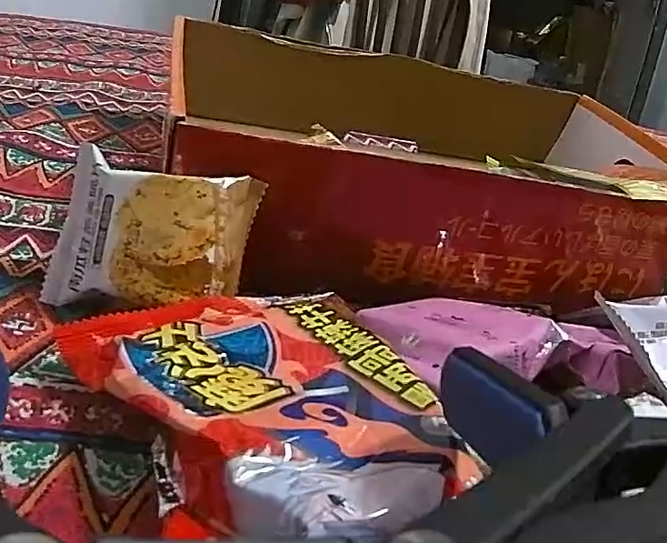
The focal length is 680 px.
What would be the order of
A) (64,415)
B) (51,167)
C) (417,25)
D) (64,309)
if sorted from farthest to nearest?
(417,25) > (51,167) > (64,309) > (64,415)

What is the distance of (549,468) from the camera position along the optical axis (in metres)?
0.083

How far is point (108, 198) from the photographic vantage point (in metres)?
0.231

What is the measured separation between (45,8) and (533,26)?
301.7 centimetres

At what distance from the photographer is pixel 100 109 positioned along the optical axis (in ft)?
1.425

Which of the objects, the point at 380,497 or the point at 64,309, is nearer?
the point at 380,497

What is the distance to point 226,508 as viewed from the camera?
0.144m

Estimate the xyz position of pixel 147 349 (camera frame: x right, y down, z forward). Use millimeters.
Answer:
(-54, 24, 196)

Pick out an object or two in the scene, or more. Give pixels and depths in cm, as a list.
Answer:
- orange snack bag (283, 398): 17.8 cm
- red carton (455, 226): 28.4 cm

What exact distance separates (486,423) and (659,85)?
2731mm

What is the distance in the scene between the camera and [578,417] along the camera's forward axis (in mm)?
97

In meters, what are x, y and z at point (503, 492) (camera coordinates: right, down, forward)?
(0.021, 0.027, 0.078)

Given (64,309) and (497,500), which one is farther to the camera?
(64,309)

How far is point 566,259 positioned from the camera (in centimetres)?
30.8

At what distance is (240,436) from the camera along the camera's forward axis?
0.522ft

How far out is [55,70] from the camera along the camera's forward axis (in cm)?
49.1

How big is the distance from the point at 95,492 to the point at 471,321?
0.145m

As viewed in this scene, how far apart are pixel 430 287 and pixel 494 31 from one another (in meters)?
3.853
